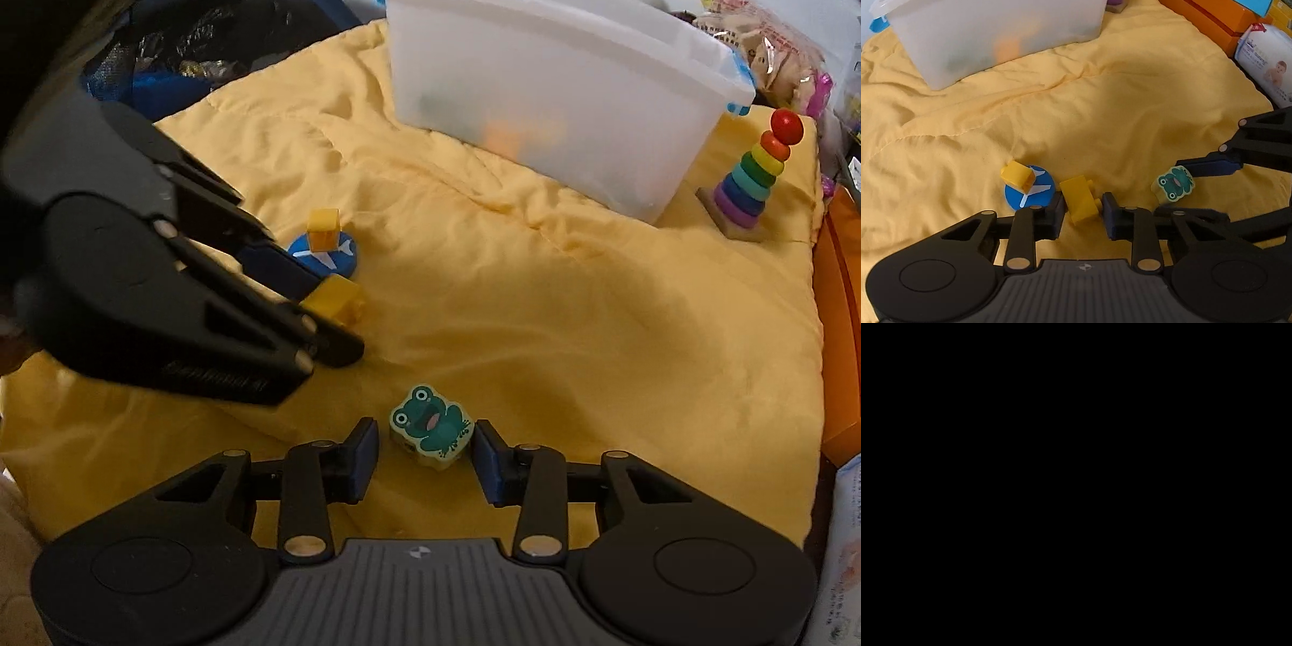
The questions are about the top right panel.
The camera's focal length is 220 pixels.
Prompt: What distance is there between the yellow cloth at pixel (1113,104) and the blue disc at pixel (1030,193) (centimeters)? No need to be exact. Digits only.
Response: 11

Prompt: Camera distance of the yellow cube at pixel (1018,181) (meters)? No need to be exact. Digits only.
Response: 0.14

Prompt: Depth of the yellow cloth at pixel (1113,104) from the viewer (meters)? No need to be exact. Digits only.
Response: 0.21

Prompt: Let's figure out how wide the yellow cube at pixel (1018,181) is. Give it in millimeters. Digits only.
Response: 24

